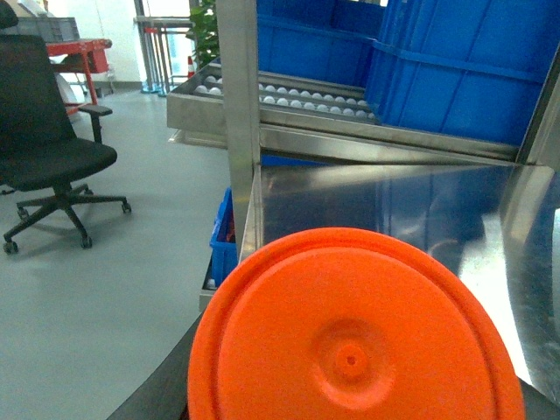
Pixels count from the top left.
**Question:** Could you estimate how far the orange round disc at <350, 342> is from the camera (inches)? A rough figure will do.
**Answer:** It's roughly 3 in from the lens.

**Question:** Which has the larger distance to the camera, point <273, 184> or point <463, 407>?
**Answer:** Point <273, 184> is further.

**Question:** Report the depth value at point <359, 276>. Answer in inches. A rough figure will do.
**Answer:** About 3 in from the camera.

